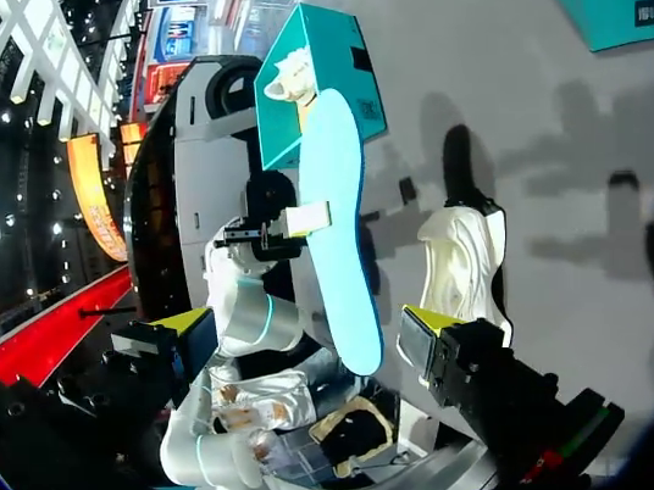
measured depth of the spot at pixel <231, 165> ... 249.6 centimeters
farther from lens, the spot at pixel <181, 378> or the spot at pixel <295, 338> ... The spot at pixel <295, 338>
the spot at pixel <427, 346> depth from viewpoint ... 9.2 centimeters
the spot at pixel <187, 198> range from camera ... 227.3 centimeters
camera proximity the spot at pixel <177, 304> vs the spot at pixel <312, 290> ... The spot at pixel <312, 290>
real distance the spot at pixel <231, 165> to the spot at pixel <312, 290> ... 211.1 centimeters
